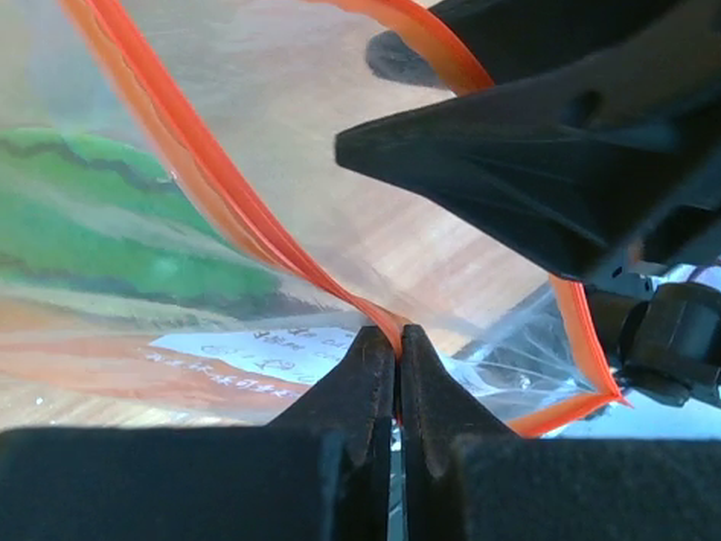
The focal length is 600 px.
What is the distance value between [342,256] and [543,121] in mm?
287

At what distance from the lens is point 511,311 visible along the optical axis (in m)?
0.490

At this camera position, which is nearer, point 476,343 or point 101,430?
point 101,430

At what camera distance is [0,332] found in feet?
0.974

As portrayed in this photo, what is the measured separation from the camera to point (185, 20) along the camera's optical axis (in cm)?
33.5

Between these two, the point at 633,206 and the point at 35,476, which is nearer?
the point at 35,476

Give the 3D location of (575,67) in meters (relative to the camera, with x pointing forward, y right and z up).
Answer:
(0.118, 0.044, 0.042)

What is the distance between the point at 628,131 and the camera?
106 mm

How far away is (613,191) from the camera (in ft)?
0.452

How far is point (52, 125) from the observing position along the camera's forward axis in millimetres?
300

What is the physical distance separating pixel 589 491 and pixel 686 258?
12.8 centimetres

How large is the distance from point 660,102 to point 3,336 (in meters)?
0.307

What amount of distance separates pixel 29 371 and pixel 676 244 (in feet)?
1.003

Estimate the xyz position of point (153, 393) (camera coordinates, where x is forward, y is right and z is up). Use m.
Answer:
(0.340, -0.115, -0.068)

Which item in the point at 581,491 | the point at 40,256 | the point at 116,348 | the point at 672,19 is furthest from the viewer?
the point at 116,348

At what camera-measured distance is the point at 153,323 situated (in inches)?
12.61

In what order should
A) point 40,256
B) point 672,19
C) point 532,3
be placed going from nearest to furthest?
point 672,19, point 532,3, point 40,256

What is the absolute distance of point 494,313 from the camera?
48.0 cm

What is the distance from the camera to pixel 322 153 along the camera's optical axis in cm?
38.4

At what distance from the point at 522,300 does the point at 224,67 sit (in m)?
0.297

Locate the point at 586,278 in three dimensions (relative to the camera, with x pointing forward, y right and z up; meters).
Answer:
(0.157, 0.061, -0.002)

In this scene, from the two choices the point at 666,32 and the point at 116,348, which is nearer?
the point at 666,32

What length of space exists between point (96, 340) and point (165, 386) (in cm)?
4.6
